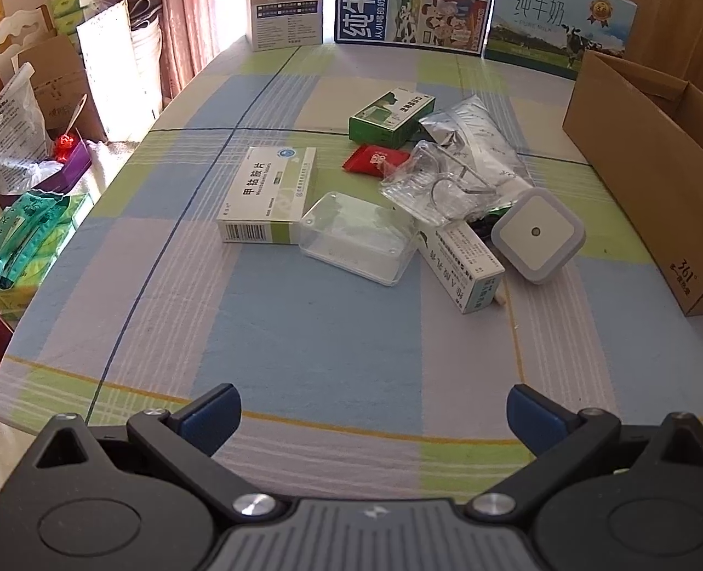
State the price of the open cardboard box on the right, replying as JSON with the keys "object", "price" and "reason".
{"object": "open cardboard box", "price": null, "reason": "The price cannot be told from the photo."}
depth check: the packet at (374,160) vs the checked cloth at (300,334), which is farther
The packet.
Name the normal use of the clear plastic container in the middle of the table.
Storing small items.
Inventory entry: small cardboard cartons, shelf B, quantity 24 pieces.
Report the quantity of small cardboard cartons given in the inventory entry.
The entry lists 24 pieces.
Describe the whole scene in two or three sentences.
A table covered with a blue, green and beige checked cloth holds a group of small boxes, a clear plastic container, a red packet, crumpled plastic packaging and a white square device. Larger cartons stand along the far edge, and an open cardboard box sits on the right. The two dark gripper fingers are visible at the bottom of the view.
